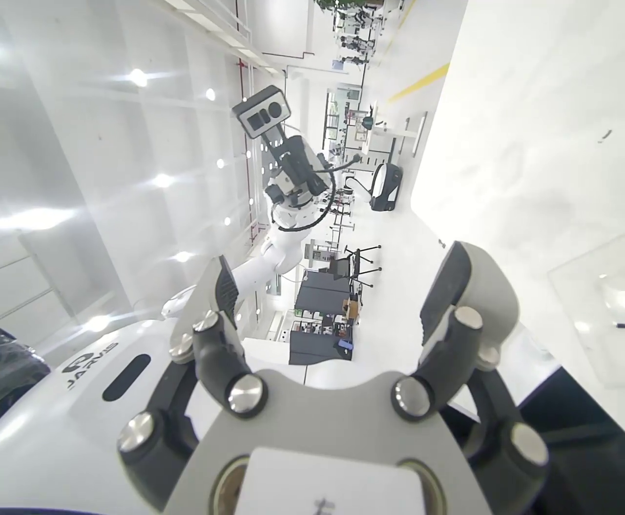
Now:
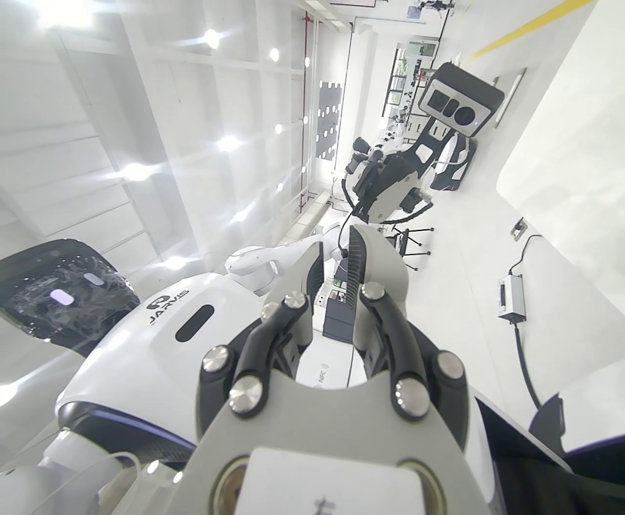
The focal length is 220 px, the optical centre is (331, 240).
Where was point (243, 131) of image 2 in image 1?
[180, 167]
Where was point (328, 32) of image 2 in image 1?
[263, 77]
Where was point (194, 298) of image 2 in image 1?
[125, 350]
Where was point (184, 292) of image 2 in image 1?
[112, 345]
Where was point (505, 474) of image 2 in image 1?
hidden
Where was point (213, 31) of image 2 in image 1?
[139, 71]
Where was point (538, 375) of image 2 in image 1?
hidden
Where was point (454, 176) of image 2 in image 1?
[389, 198]
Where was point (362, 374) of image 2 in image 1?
hidden
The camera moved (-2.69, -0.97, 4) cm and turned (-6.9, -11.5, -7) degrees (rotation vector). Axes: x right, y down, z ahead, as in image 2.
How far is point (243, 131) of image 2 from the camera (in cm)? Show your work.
In image 1: (180, 167)
Lens distortion: small
With the camera's turn undone = (180, 167) rotated by (6.9, 11.5, 7) degrees = (243, 131)
Parallax in x = 243 − 243 = 0 px, too small to triangulate
Depth by eye ≈ 537.4 cm
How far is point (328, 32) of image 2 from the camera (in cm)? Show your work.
In image 1: (263, 77)
Lens distortion: small
With the camera's turn undone = (263, 77) rotated by (6.9, 11.5, 7) degrees = (328, 33)
Parallax in y = 33 − 32 = 1 px, too small to triangulate
Depth by eye ≈ 729.6 cm
